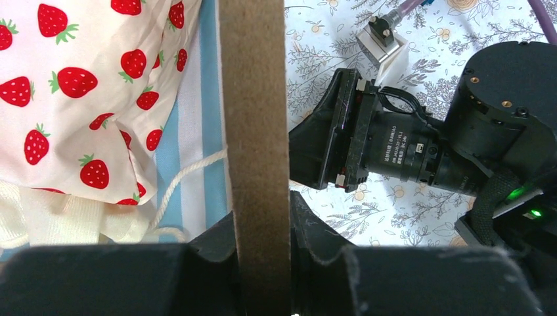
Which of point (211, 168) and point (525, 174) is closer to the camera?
point (525, 174)

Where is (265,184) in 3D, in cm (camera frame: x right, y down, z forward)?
(-0.3, 0.5, 6.5)

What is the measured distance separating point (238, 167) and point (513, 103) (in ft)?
0.518

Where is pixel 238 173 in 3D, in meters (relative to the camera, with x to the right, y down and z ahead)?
(-0.009, 0.003, 0.063)

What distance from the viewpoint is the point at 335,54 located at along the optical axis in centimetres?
33.1

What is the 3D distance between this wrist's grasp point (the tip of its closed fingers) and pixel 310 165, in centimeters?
10.5

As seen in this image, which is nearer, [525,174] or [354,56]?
[525,174]

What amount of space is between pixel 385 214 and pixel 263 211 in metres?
0.303

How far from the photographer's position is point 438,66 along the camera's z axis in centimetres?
33.2

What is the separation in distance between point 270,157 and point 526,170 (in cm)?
17.3

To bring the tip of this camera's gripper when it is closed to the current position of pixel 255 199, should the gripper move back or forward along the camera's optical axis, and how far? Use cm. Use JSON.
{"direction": "back", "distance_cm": 8.4}

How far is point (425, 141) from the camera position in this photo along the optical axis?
22.1 cm

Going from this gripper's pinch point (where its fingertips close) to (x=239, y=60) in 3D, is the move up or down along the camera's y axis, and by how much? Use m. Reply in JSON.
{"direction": "up", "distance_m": 0.039}

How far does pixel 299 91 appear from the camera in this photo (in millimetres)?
331

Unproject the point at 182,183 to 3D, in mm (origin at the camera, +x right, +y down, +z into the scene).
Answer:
(-107, 25, 313)

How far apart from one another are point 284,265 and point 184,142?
28.7cm

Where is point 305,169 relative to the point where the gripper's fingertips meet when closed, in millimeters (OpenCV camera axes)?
(24, -11, 101)

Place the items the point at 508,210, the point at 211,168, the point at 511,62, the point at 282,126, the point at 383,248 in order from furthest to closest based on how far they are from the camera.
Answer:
the point at 211,168, the point at 508,210, the point at 511,62, the point at 282,126, the point at 383,248

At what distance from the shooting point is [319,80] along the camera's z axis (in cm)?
33.1

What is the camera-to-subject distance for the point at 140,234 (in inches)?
11.12

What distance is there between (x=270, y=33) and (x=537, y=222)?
21.1 cm

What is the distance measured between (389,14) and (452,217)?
0.243 metres

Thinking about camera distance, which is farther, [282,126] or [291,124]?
[291,124]

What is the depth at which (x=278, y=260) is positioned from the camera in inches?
2.75

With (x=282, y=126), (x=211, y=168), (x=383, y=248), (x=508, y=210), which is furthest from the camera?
(x=211, y=168)

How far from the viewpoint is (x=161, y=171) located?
329mm

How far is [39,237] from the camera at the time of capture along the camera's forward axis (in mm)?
260
